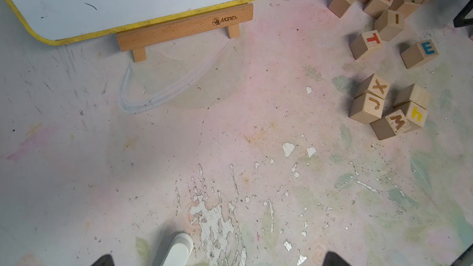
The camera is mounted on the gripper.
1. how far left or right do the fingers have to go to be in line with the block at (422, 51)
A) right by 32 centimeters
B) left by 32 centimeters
A
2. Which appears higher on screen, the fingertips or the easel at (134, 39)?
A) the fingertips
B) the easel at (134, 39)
B
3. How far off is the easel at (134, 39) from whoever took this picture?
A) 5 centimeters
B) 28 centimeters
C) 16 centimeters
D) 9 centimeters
B
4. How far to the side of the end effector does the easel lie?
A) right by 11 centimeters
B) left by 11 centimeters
B
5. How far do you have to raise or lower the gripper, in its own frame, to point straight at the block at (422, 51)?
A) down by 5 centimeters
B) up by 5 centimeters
B
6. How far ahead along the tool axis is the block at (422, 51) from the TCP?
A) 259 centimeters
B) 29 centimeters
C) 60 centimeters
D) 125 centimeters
B
